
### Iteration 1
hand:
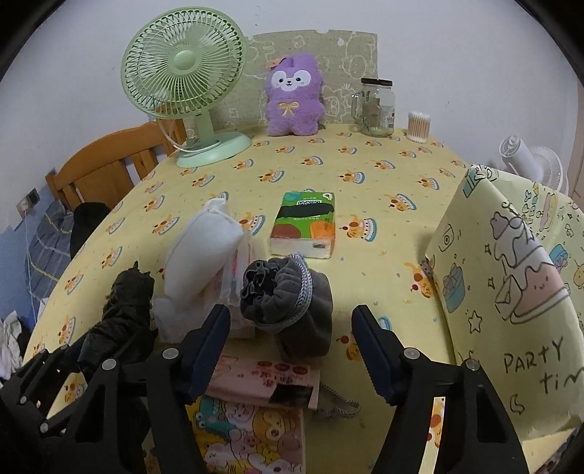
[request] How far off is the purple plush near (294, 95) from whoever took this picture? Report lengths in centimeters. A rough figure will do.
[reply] I'd say 40 cm.
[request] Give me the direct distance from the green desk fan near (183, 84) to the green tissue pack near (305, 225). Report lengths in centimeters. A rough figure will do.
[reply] Best guess: 31 cm.

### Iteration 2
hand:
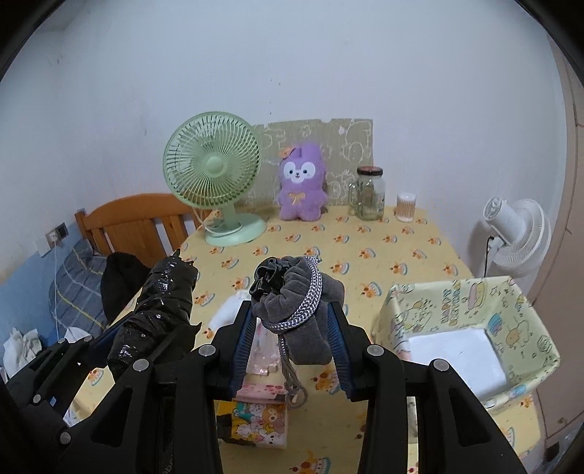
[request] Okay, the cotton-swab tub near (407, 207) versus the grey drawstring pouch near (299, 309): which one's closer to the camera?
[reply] The grey drawstring pouch is closer.
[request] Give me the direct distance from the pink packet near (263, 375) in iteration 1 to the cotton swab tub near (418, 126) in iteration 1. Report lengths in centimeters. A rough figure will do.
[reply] About 55 cm apart.
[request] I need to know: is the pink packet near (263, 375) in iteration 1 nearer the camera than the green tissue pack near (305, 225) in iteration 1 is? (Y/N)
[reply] Y
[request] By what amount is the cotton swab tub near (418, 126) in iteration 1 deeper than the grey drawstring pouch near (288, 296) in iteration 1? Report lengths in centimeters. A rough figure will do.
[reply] Looks like 29 cm.
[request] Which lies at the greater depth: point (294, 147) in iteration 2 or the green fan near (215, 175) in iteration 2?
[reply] Point (294, 147) in iteration 2.
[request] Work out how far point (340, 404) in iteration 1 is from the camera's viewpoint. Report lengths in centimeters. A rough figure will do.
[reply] 11 cm, roughly.
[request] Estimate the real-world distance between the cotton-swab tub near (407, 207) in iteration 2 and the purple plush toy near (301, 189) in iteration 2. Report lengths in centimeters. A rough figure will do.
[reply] About 30 cm.
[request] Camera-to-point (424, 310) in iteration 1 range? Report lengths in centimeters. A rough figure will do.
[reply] Close to 14 cm.
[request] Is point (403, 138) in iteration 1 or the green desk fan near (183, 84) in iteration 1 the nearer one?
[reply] The green desk fan near (183, 84) in iteration 1 sits closer.
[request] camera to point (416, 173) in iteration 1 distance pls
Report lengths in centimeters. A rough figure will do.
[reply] Close to 30 cm.
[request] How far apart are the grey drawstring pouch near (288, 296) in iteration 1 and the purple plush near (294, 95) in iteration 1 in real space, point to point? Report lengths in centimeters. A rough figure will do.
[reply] The distance is about 47 cm.
